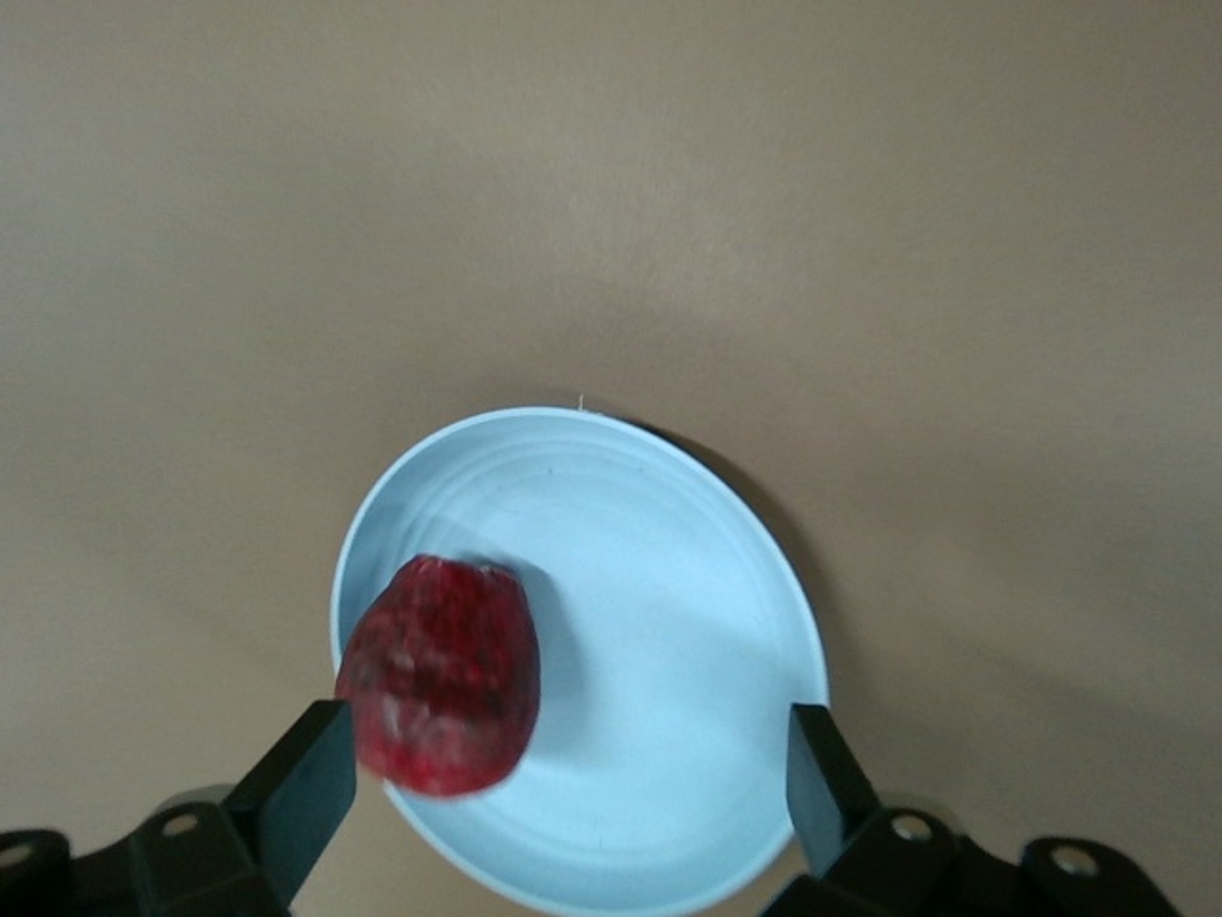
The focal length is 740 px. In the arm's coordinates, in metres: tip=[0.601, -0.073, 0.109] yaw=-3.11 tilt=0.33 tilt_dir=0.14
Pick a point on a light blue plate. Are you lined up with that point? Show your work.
Light blue plate: at (642, 801)
Where the gripper would land: (688, 601)
Offset right in the image: about -0.020 m
Offset up in the image: about -0.082 m
Image right, in the arm's axes = (cos(yaw), sin(yaw)) = (cos(-3.11), sin(-3.11)) = (-1.000, -0.032)
Image up, in the arm's axes = (-sin(yaw), cos(yaw)) = (0.032, -1.000)
Move = offset right * image right + offset up * image up = -0.020 * (-1.000, -0.032) + (-0.082) * (0.032, -1.000) = (0.017, 0.083) m
Target = tip + move = (0.601, -0.073) + (0.017, 0.083) = (0.618, 0.010) m
Distance to move = sqrt(0.017^2 + 0.083^2) = 0.085 m
Lined up (within 0.02 m)? 0.085 >= 0.02, so no
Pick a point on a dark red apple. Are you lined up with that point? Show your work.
Dark red apple: at (440, 669)
Where the gripper would land: (688, 601)
Offset right in the image: about -0.078 m
Offset up in the image: about -0.018 m
Image right, in the arm's axes = (cos(yaw), sin(yaw)) = (cos(-3.11), sin(-3.11)) = (-1.000, -0.032)
Image up, in the arm's axes = (-sin(yaw), cos(yaw)) = (0.032, -1.000)
Move = offset right * image right + offset up * image up = -0.078 * (-1.000, -0.032) + (-0.018) * (0.032, -1.000) = (0.077, 0.020) m
Target = tip + move = (0.601, -0.073) + (0.077, 0.020) = (0.678, -0.053) m
Distance to move = sqrt(0.077^2 + 0.020^2) = 0.080 m
Lined up (within 0.02 m)? 0.080 >= 0.02, so no
